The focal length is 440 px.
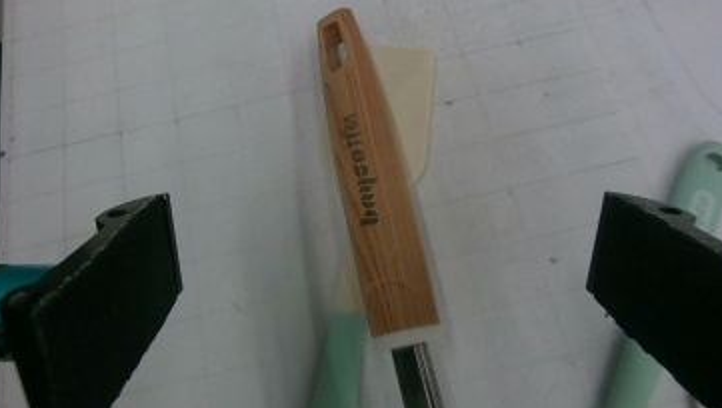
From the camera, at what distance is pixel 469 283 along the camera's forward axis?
15.3cm

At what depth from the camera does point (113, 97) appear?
0.571 ft

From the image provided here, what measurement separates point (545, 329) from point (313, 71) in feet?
0.422

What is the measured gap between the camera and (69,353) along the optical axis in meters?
0.058

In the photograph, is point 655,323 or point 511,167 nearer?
point 655,323

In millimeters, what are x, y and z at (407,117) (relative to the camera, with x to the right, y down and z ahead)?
(18, -34, 169)

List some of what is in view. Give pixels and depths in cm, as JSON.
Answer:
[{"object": "cream blade", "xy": [411, 103], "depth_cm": 17.1}]

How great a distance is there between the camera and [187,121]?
171 millimetres

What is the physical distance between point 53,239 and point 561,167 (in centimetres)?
19.2

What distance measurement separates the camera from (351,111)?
0.144 meters

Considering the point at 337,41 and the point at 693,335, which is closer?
the point at 693,335

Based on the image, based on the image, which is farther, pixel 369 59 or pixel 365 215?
pixel 369 59

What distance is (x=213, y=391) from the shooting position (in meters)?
0.144

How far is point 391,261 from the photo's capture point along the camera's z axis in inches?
5.00

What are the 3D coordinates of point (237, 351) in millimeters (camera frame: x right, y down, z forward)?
(-42, 50, 147)

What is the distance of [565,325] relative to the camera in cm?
14.9

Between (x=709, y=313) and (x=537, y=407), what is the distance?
0.281ft

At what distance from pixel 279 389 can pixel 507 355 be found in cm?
7.6
